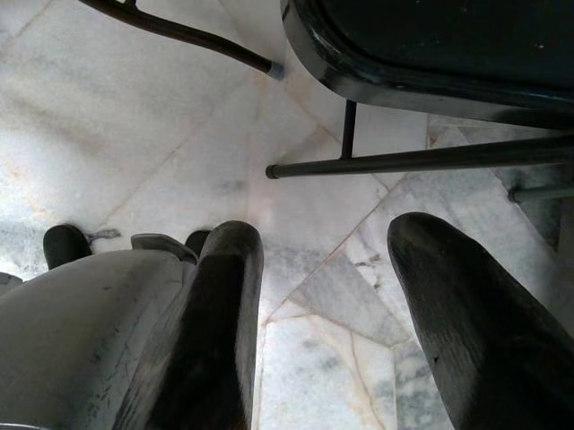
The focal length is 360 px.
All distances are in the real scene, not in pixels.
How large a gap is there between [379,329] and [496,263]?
2.075 ft

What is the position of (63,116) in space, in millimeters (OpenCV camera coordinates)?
(-372, -158, 600)

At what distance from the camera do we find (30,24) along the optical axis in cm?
57.1

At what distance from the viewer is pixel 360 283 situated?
2.140 ft

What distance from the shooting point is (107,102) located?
603mm

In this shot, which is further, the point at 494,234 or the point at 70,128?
the point at 494,234

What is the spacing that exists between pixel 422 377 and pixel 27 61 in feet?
2.846

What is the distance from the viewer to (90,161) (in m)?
0.605

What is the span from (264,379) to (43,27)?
2.262 feet

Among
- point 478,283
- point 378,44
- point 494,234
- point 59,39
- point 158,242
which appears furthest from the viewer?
point 494,234

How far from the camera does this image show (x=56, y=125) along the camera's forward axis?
0.600m

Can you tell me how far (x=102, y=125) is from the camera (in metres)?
0.604

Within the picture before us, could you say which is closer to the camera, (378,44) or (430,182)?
(378,44)

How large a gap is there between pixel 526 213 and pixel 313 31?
652mm

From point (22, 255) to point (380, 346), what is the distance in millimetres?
639

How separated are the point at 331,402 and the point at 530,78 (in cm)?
61.5

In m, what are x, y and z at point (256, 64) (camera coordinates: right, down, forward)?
(-0.048, -0.234, 0.580)

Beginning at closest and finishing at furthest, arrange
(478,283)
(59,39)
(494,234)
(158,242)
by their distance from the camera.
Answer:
(478,283)
(158,242)
(59,39)
(494,234)

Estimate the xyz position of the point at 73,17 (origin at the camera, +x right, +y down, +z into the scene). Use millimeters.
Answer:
(-343, -311, 580)

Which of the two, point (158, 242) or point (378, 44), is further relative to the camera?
point (158, 242)

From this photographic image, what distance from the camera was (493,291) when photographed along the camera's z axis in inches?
2.57

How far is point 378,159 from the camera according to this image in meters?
0.416

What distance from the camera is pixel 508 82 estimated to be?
222mm
